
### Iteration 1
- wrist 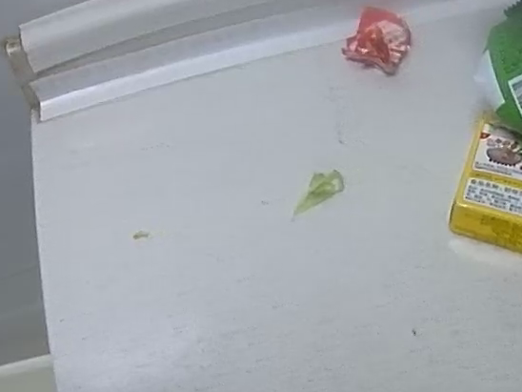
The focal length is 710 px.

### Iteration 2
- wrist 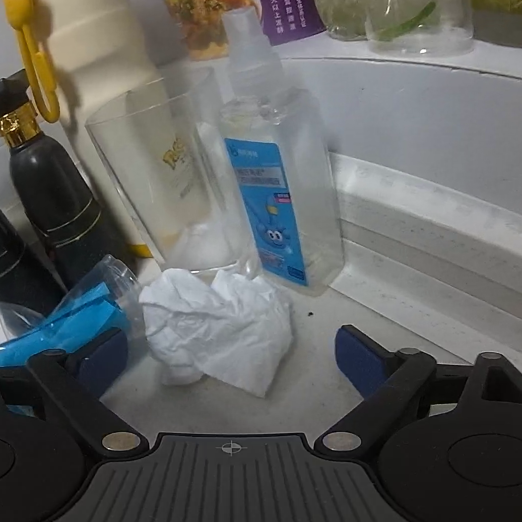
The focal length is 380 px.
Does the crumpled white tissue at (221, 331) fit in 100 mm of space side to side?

Yes

